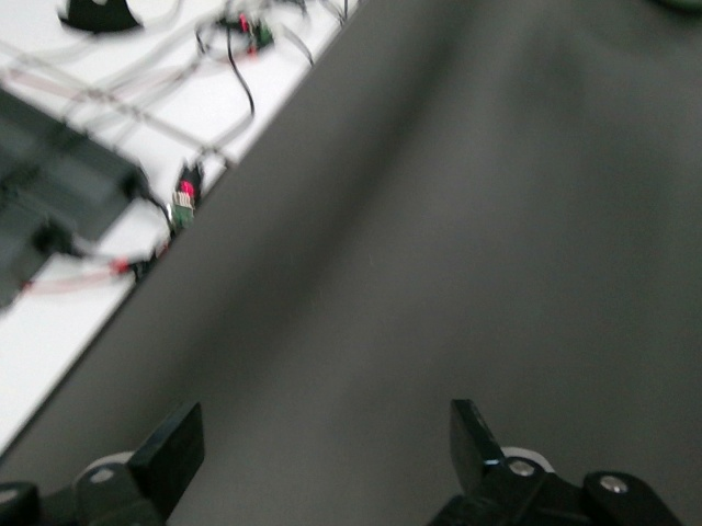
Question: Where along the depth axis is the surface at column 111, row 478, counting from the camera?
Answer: 4.1 inches

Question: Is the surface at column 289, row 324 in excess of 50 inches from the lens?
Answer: No

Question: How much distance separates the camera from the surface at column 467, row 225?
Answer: 25.2 inches

